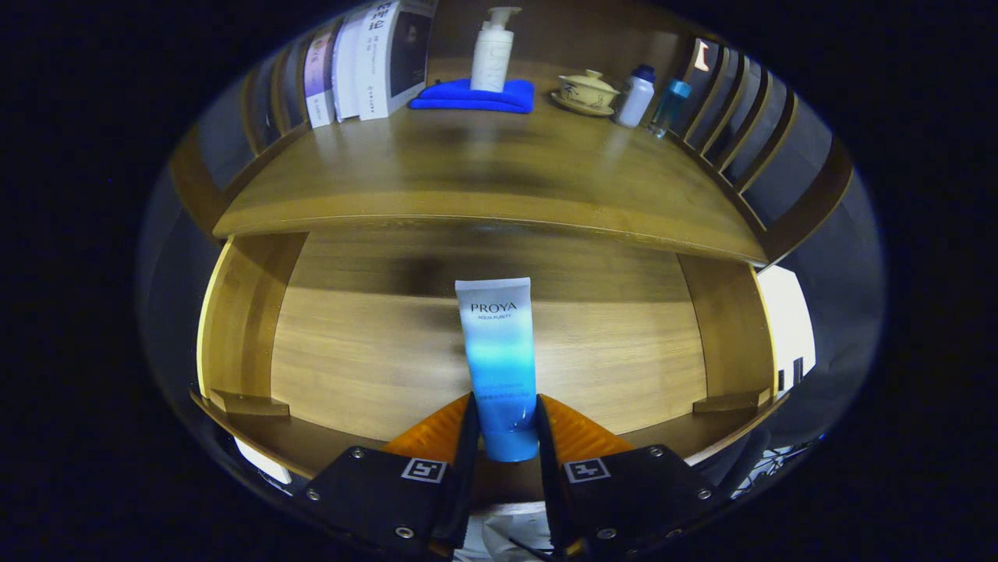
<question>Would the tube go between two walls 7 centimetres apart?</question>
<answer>yes</answer>
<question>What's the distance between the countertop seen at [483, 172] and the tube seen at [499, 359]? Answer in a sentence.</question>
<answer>In the real scene, the countertop and the tube are separated by 13.0 centimetres, point to point.</answer>
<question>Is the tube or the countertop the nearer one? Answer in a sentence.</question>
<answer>When the tube and the countertop are compared by distance to the camera, the closer is the tube.</answer>
